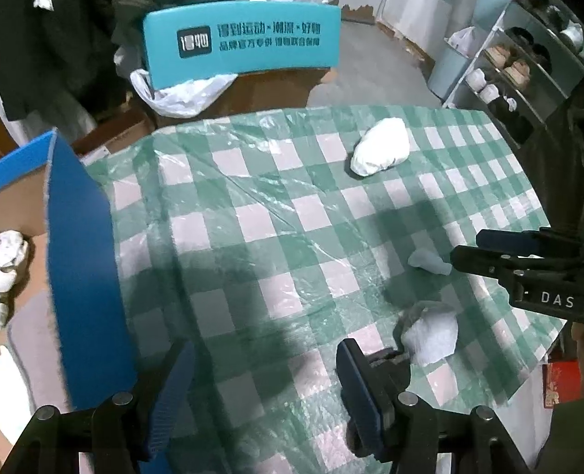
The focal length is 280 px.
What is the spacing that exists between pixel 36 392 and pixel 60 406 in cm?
3.2

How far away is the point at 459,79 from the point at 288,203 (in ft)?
4.02

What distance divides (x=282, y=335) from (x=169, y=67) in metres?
0.41

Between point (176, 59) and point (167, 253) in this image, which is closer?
point (167, 253)

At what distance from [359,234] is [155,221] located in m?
0.19

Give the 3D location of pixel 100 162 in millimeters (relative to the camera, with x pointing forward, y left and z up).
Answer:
(237, 195, 84)

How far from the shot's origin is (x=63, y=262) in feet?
0.37

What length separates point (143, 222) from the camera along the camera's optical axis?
221 millimetres

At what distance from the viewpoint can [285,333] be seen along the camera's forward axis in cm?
21.3

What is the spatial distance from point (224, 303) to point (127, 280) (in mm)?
87

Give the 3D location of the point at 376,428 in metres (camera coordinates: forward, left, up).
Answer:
(0.063, -0.026, -0.053)

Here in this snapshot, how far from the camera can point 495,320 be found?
0.860 ft

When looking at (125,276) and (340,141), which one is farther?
(340,141)

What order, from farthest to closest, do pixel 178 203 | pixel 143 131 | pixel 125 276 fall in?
pixel 143 131 → pixel 178 203 → pixel 125 276

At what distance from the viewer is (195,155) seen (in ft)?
0.84

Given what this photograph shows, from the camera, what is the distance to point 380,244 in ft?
0.91

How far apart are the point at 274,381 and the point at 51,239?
0.586 ft

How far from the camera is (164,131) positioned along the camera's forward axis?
253mm

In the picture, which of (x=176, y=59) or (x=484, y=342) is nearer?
(x=484, y=342)

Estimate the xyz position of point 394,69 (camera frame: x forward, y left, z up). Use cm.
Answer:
(114.1, -51.6, 82.9)

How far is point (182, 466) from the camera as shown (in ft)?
0.49

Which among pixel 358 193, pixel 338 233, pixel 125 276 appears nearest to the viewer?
pixel 125 276

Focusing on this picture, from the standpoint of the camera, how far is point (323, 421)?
186 millimetres
